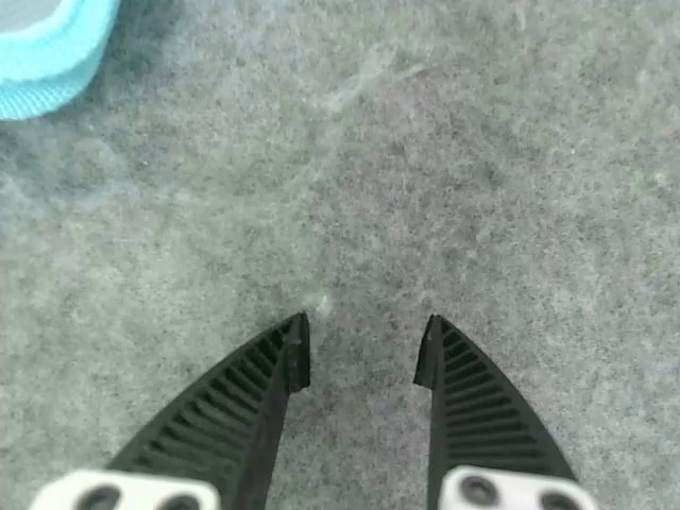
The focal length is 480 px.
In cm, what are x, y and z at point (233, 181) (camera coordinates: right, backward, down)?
(-3.2, -13.3, -2.1)

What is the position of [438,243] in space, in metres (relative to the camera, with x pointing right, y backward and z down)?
(0.026, -0.140, -0.003)

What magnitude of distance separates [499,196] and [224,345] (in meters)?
0.091

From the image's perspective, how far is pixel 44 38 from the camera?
10.5cm

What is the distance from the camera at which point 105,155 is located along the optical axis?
0.129m

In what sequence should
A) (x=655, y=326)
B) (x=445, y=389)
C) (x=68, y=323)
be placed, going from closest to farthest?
(x=445, y=389)
(x=68, y=323)
(x=655, y=326)

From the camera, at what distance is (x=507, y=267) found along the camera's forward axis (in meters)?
0.143

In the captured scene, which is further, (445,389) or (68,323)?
(68,323)

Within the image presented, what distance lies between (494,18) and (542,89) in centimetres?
2.7

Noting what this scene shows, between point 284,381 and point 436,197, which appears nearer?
point 284,381

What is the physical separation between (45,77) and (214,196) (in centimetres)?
4.6

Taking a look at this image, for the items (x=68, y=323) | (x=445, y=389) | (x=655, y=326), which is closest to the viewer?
(x=445, y=389)

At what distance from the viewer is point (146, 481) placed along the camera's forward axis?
0.228ft

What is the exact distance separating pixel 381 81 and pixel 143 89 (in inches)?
2.63

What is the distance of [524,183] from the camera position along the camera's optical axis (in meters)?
0.146

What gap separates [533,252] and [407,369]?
0.052 metres

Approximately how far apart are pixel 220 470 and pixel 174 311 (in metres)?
0.060

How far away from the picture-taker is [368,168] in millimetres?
139

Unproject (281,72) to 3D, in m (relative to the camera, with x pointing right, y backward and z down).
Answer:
(-0.020, -0.137, -0.052)

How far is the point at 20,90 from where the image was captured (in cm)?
10.9

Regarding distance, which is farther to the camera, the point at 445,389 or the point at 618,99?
the point at 618,99

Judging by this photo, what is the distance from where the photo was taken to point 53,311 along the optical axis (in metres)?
0.124

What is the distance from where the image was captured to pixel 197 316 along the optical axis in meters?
0.129
